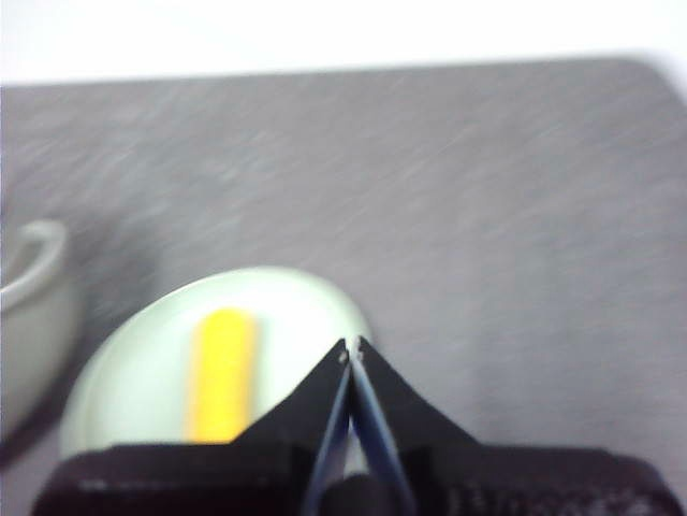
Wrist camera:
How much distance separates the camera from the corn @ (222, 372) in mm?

Around 323 mm.

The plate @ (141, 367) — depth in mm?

Around 368 mm.

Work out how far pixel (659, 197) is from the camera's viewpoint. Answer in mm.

Around 479 mm.

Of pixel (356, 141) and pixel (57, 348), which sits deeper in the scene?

Pixel (356, 141).

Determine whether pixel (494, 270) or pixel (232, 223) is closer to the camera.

Pixel (494, 270).

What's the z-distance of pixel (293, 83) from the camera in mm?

Around 728 mm.

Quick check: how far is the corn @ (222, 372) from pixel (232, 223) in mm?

Around 212 mm.

